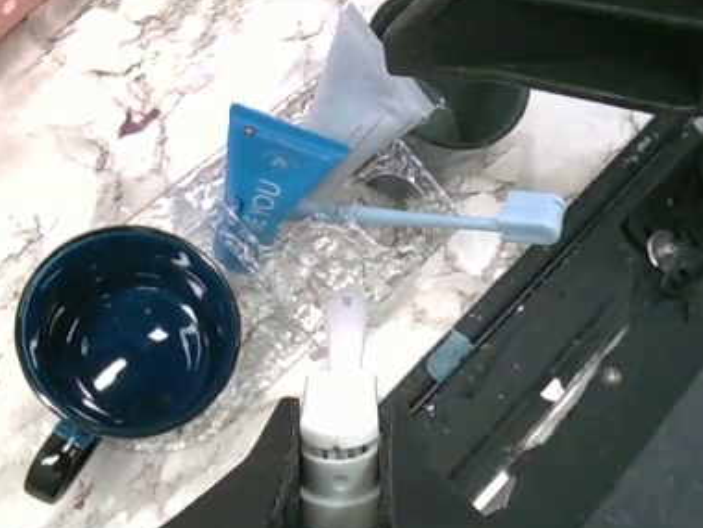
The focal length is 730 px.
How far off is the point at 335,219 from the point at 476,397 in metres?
0.16

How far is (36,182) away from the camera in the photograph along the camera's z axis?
395 millimetres

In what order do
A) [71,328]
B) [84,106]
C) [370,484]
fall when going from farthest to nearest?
[84,106] > [71,328] > [370,484]

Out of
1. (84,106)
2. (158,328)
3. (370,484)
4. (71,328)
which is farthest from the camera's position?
(84,106)

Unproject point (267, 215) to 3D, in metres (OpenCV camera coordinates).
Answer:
(-0.037, -0.020, 0.323)

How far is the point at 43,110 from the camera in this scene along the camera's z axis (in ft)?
1.33

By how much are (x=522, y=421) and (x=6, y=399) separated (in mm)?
287

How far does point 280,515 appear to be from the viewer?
0.285ft

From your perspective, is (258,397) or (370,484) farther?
(258,397)

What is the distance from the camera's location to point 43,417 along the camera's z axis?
1.201ft

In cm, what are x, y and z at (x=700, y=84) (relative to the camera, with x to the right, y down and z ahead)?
(8.0, -4.1, 16.6)

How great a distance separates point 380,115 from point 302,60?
177 mm

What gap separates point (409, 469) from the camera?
0.10 metres

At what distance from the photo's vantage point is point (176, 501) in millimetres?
372

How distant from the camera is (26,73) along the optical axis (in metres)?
0.41

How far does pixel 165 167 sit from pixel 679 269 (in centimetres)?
33.6

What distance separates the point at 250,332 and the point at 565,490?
212 millimetres

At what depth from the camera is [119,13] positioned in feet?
1.42

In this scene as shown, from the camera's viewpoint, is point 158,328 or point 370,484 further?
point 158,328

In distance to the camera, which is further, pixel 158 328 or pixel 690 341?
pixel 690 341

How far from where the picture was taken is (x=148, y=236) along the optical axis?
0.32m

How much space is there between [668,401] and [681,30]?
35.8cm

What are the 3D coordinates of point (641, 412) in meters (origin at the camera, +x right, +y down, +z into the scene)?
(0.187, 0.095, 0.453)
